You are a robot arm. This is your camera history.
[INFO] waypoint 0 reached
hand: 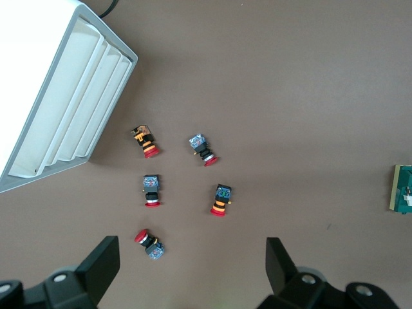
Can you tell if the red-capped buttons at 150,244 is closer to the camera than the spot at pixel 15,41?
No

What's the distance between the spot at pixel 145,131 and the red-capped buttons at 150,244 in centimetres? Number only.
29.0

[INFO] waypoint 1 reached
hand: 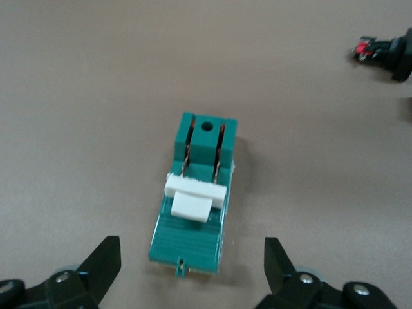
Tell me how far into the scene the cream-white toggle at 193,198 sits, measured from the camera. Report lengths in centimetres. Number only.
15.2

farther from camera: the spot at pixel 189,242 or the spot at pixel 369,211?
spot at pixel 369,211

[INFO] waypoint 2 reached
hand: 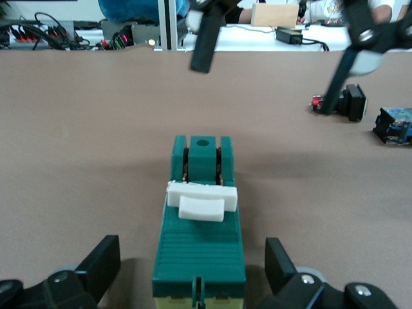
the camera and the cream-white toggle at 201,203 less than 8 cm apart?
No

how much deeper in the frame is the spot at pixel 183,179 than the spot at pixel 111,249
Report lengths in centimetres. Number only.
2.5

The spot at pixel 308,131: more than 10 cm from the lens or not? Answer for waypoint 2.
Yes

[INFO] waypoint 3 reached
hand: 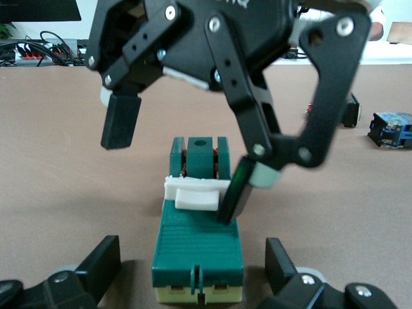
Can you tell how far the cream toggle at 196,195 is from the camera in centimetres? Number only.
13.4

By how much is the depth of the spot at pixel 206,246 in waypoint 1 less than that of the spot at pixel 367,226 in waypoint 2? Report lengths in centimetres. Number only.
2.5

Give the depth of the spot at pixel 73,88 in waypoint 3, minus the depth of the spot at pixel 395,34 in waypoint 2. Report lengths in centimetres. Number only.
31.8

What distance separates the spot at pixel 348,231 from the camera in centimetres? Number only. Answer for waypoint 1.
19.0

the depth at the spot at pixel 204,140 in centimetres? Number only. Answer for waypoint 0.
60.4

